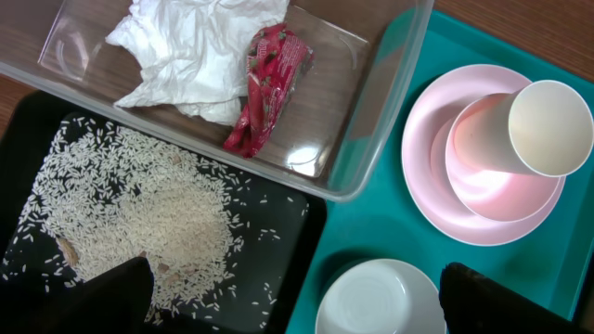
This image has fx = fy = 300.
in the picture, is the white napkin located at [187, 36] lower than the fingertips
No.
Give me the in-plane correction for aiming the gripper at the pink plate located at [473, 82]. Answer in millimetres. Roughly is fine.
190 millimetres to the right and 13 millimetres up.
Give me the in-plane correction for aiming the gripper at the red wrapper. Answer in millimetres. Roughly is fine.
15 millimetres to the left and 46 millimetres up.
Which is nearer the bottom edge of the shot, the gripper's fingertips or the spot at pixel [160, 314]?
The spot at pixel [160, 314].
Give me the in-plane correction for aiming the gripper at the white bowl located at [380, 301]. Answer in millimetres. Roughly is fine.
86 millimetres to the right and 187 millimetres down.
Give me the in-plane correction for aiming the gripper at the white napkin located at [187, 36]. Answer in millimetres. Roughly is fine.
96 millimetres to the left and 60 millimetres up.
